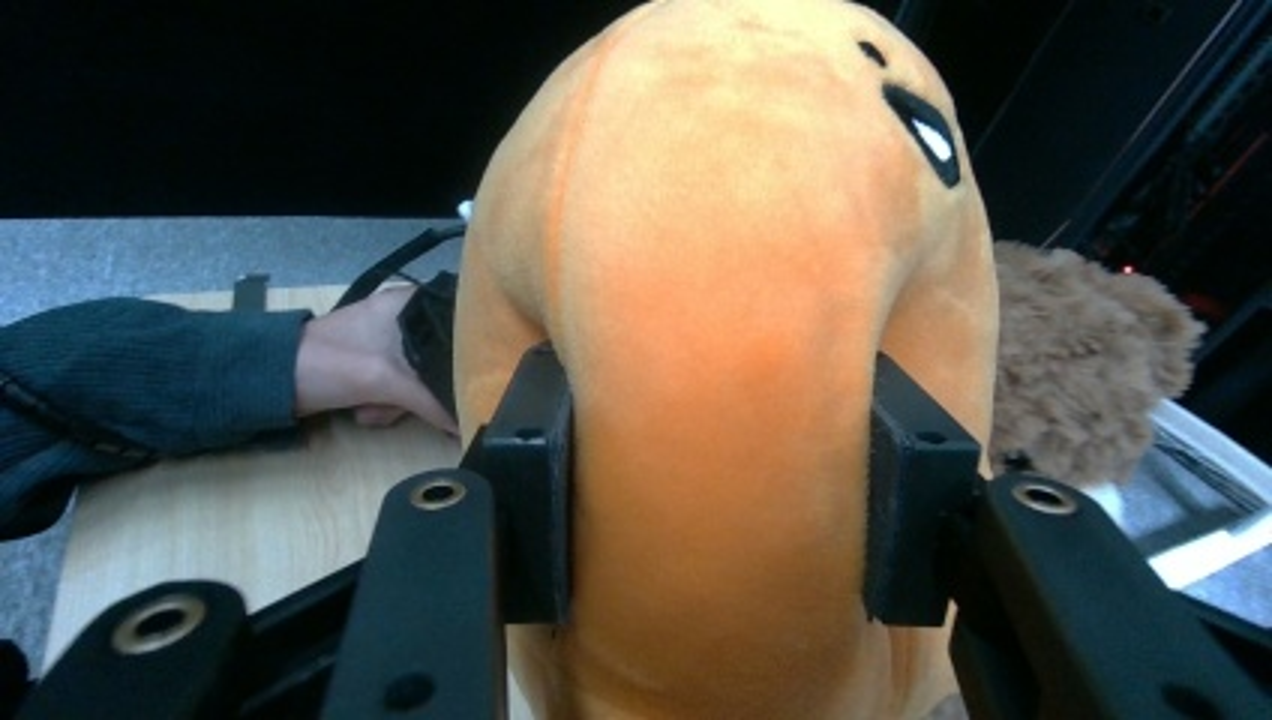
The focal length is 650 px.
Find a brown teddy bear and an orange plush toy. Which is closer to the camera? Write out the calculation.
Brown teddy bear: pixel (1084, 367), depth ≈ 21.1 cm
Orange plush toy: pixel (721, 301), depth ≈ 7.9 cm
Comparison: 7.9 < 21.1
Closer to the camera: orange plush toy
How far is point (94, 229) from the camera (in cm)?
132.9
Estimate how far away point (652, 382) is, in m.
0.080
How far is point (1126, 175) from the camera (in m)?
1.193
